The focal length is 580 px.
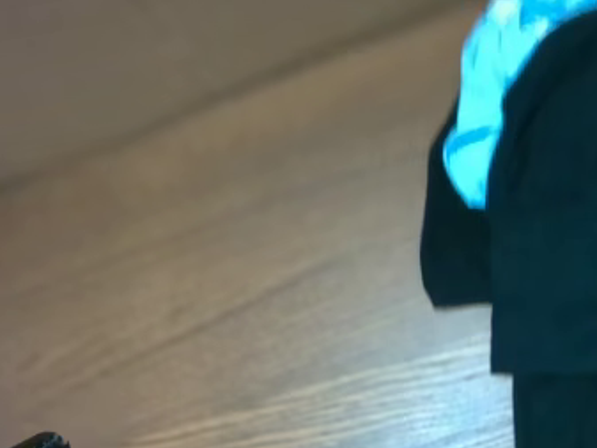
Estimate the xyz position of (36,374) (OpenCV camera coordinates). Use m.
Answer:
(-0.282, 0.164, 0.634)

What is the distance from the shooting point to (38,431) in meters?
0.601

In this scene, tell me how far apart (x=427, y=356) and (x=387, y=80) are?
31.6 centimetres

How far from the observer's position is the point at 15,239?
73.5cm

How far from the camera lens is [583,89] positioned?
0.516 m

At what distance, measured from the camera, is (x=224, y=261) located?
61.5 centimetres

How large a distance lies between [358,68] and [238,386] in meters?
0.378

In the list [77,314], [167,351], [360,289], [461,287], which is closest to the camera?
[461,287]

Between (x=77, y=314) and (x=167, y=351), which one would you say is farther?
(x=77, y=314)

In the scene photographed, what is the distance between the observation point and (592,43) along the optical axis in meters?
0.537

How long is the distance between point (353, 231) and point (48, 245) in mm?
380

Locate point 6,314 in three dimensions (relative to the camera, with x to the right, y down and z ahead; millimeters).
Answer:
(-338, 106, 687)

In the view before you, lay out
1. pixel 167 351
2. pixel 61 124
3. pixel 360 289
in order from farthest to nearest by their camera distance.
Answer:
pixel 61 124 → pixel 167 351 → pixel 360 289

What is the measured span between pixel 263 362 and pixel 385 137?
266 mm

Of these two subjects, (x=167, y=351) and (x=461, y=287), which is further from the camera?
(x=167, y=351)

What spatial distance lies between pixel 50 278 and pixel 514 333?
51.9 cm

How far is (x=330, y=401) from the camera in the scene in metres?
0.509

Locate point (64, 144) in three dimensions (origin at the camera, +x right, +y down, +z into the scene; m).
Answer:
(-0.288, -0.098, 0.741)

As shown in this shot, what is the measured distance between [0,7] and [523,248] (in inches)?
20.22

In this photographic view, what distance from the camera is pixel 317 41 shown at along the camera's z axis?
0.673 m

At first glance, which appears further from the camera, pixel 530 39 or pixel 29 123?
pixel 29 123

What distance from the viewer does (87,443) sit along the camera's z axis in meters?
0.575

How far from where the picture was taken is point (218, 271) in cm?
61.1
